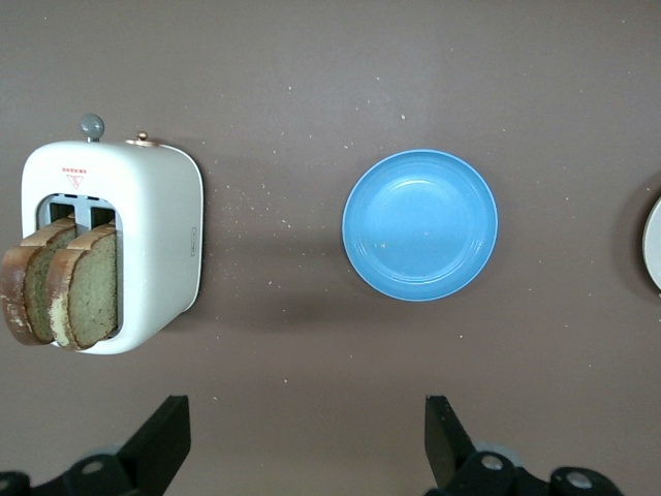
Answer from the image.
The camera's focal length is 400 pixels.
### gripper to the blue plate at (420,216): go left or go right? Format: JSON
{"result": "right"}

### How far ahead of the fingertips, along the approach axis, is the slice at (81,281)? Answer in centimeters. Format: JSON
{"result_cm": 18.9}

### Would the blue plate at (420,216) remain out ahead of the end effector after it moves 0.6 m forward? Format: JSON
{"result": false}

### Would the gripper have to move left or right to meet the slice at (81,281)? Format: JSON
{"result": "left"}

